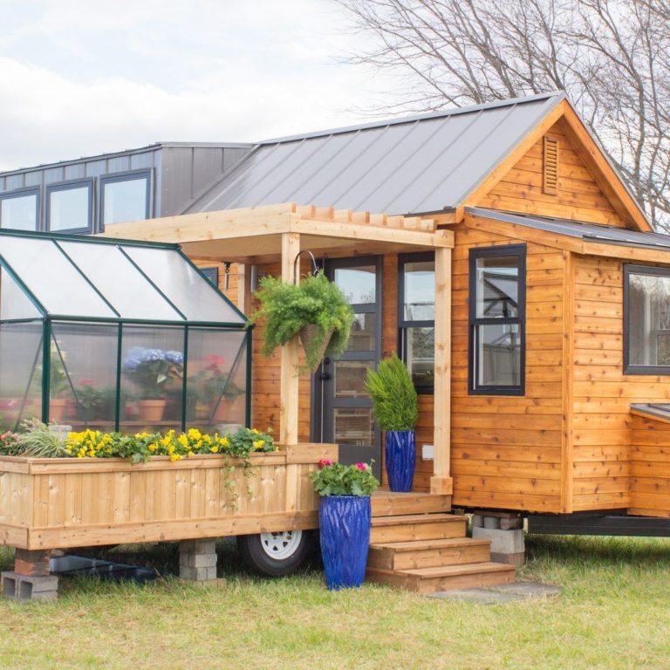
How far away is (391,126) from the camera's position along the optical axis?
14.8 meters

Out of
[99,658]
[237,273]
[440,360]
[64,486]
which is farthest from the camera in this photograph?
[237,273]

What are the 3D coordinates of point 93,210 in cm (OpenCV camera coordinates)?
(-315, -162, 1619)

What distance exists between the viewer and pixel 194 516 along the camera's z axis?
10.3m

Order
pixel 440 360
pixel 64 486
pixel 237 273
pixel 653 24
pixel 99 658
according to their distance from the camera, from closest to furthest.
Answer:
pixel 99 658 → pixel 64 486 → pixel 440 360 → pixel 237 273 → pixel 653 24

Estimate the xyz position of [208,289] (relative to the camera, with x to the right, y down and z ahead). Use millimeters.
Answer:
(-1209, -439, 11891)

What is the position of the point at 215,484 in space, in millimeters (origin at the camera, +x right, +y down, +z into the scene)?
(-1005, 1262, 10461)

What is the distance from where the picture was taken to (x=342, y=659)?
25.8ft

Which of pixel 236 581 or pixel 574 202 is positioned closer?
pixel 236 581

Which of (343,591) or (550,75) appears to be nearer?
(343,591)

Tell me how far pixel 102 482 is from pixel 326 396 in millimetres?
3928

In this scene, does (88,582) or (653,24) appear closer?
(88,582)

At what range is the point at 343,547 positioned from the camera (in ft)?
34.2

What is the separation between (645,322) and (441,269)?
83.2 inches

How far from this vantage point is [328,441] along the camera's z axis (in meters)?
13.2

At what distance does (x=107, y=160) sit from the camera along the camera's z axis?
16.2m

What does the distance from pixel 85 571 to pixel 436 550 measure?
3174mm

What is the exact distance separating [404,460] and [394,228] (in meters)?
2.29

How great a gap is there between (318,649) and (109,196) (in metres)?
9.17

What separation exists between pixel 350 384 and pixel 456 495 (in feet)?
5.92

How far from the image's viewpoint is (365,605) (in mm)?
9633

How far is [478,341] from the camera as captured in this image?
12.0 meters

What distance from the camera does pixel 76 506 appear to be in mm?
9602
